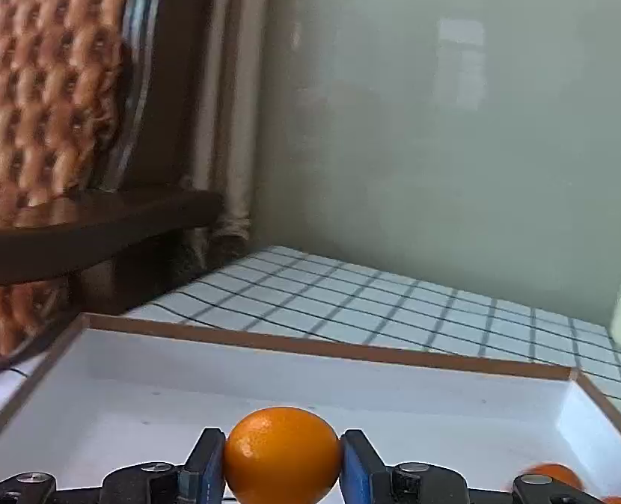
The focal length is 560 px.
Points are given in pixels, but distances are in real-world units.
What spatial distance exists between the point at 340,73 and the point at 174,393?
499 mm

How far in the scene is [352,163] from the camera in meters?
0.716

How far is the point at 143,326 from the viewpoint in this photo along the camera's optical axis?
33.9 centimetres

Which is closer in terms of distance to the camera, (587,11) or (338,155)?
(587,11)

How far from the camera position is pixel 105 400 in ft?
1.042

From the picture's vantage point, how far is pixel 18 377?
0.330 meters

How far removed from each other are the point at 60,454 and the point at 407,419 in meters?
0.212

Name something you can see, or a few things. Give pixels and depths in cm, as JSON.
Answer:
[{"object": "white tray", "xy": [135, 383], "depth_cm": 33.9}]

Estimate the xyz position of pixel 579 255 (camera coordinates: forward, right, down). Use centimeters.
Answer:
(62.5, 32.7, -0.2)

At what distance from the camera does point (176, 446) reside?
0.949 feet

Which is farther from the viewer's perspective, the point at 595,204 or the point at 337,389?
the point at 595,204

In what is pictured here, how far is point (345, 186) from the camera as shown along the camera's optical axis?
28.55 inches

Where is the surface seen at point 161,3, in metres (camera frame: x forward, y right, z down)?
(0.590, -0.169, -0.293)

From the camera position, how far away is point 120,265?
0.582 m

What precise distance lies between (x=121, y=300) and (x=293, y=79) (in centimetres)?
36.3

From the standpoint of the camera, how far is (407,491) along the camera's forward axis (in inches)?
3.85

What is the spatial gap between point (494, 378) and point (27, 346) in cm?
46.2
